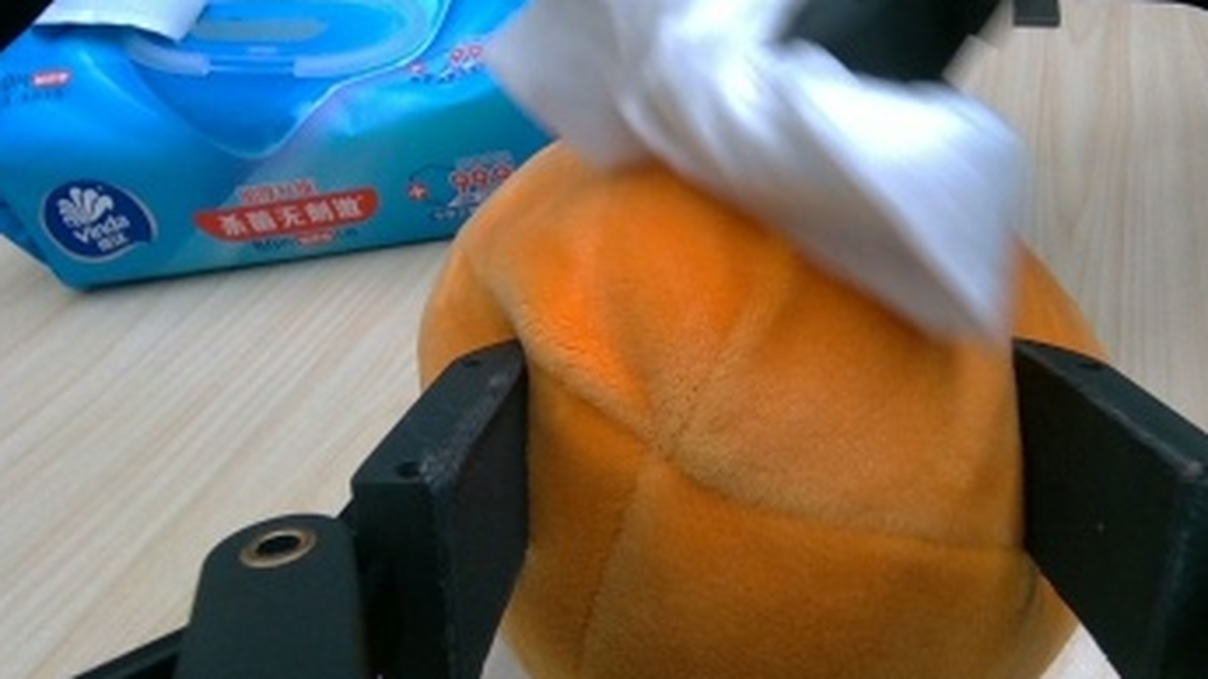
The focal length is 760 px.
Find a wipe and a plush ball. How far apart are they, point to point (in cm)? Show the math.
Wipe: at (646, 57), depth ≈ 7.9 cm
Plush ball: at (782, 600), depth ≈ 7.6 cm
Gap across the image ≈ 5.7 cm
Depth gap = 7.9 − 7.6 = 0.3 cm
Distance = √(gap across the image² + depth gap²) = √(5.7² + 0.3²) = 5.7 cm
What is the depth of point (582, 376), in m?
0.08
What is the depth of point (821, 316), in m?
0.08
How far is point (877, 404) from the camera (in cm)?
7.7
